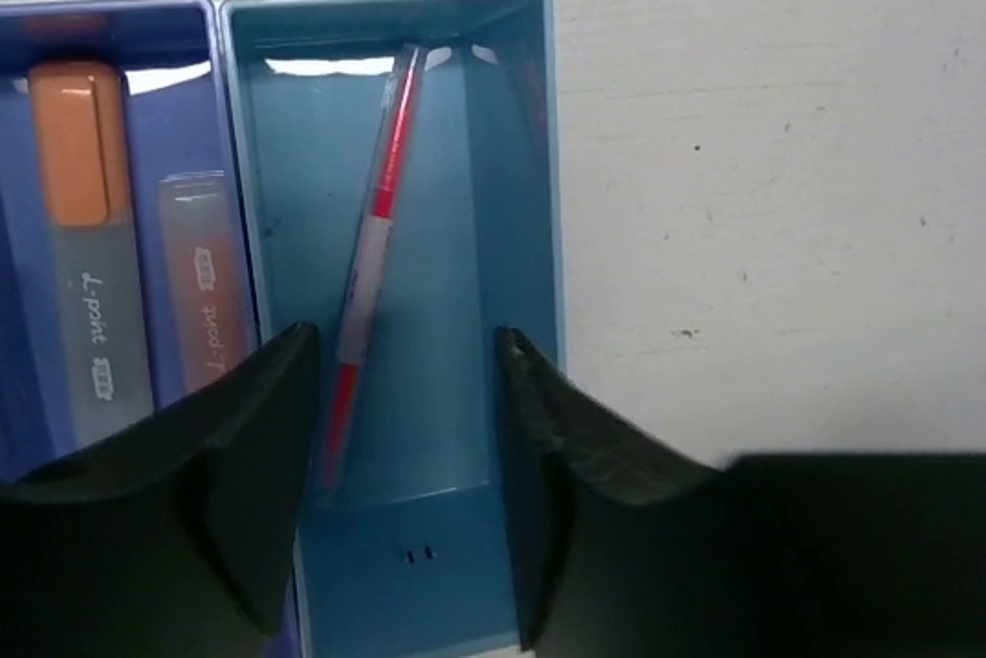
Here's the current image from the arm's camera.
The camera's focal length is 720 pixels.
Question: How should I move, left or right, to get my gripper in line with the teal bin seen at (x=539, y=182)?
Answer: right

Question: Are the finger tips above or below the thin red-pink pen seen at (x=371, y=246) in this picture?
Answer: below

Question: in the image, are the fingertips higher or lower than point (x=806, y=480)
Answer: higher

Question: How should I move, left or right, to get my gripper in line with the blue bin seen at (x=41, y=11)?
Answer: left

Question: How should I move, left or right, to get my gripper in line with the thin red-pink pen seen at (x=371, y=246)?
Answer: left

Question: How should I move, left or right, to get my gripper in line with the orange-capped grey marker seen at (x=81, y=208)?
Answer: left

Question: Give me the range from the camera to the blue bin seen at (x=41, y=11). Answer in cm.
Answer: 14.4 cm

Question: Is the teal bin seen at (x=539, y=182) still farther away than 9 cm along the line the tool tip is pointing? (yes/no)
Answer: no

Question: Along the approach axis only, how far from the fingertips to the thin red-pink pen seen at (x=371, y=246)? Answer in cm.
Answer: 6.9 cm

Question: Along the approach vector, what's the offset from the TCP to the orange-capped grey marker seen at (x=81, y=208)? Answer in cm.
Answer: 5.4 cm

